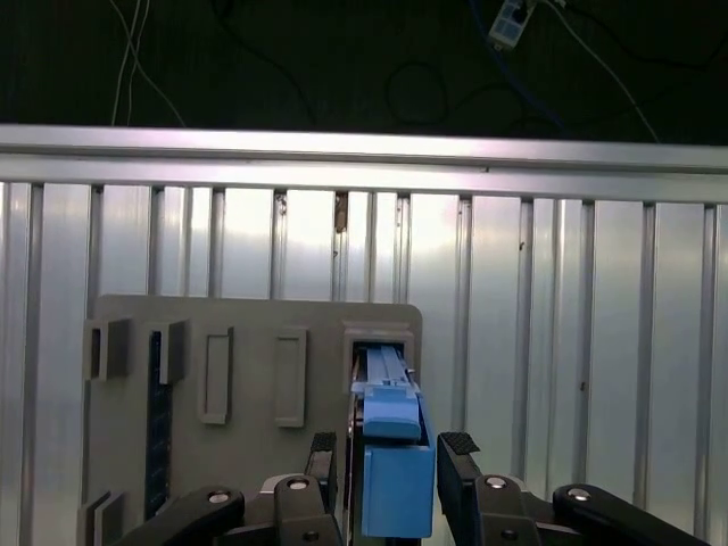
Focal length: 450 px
- Between point (51, 519) and point (306, 34), which is nearer the lens?
- point (51, 519)
- Depth reading at point (83, 478)? No need to be exact.
- 29 cm
- Which of point (531, 423) and point (410, 501) is the camera farther from?
- point (531, 423)
- Given point (478, 485) and point (52, 496), return the one farther from the camera.
- point (52, 496)
- what's the real distance point (306, 34) to point (83, 478)
No need to be exact.
- 109 cm
- Point (51, 519) is how far from point (410, 501)? No need to be exact.
- 28 cm
